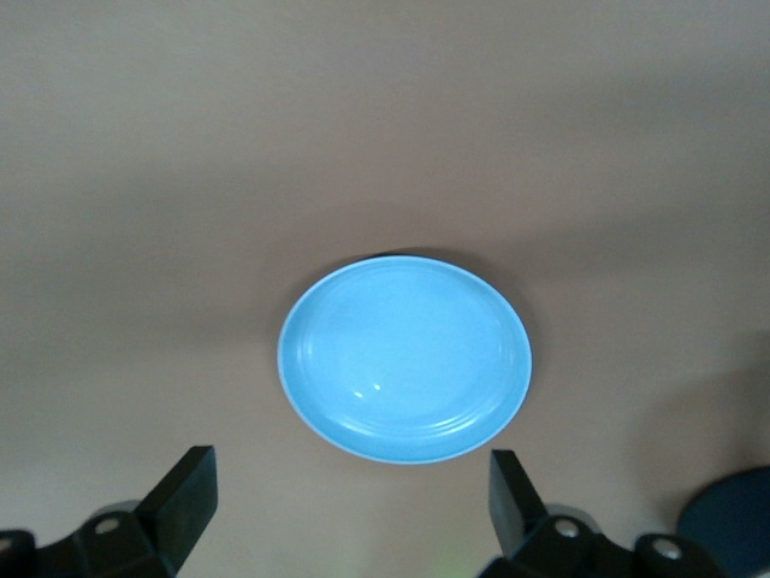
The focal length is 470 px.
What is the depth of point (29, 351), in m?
0.41
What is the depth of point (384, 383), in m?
0.40
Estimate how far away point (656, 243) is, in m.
0.33
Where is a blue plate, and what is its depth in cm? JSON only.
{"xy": [404, 355], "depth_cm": 38.3}
